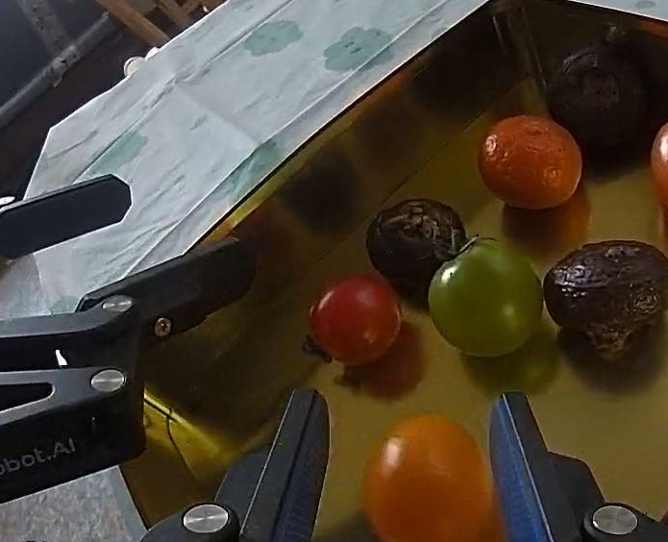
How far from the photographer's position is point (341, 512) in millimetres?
179

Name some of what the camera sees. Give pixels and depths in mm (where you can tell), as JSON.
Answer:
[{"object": "gold tray", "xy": [306, 141]}, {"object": "orange fruit", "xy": [428, 482], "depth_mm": 138}]

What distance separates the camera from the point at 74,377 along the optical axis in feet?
0.355

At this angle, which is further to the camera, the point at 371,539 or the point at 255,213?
the point at 255,213

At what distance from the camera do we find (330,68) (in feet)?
1.172

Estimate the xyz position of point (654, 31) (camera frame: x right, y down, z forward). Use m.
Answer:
(0.115, -0.088, 0.181)

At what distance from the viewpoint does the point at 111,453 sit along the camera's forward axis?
0.108 metres

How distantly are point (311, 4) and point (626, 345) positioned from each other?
38.0 centimetres

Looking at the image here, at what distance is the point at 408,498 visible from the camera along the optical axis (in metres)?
0.138

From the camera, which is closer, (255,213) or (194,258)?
(194,258)

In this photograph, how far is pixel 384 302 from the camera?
0.196 m

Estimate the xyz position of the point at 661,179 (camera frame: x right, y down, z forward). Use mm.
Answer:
(109, -30, 174)

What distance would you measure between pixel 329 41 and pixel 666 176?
0.272 metres

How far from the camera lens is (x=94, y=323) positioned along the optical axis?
0.125 m

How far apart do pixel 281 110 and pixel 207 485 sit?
0.743 ft

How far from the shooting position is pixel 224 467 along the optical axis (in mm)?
211

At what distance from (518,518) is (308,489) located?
1.42 inches
